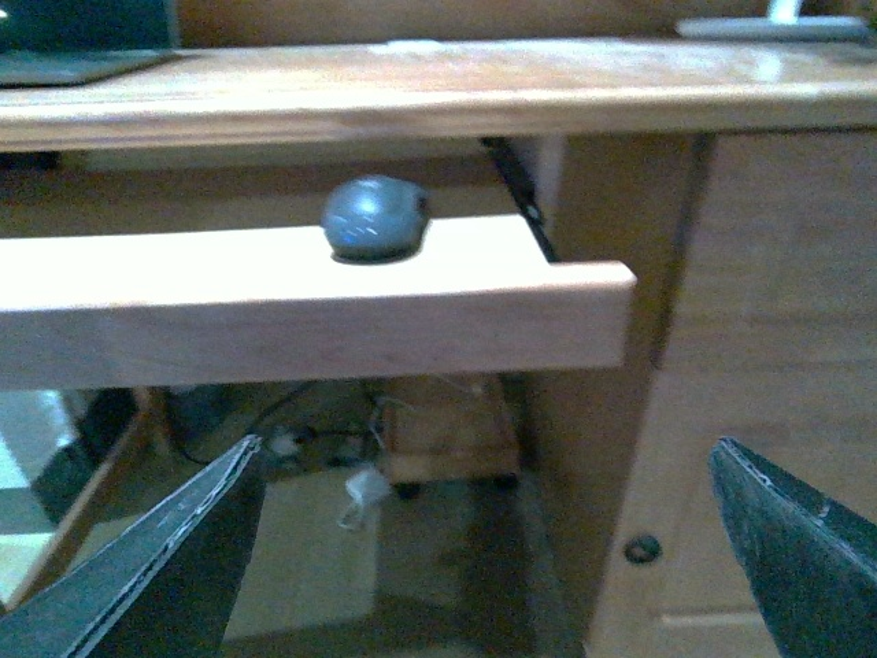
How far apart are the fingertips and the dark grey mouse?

~218 mm.

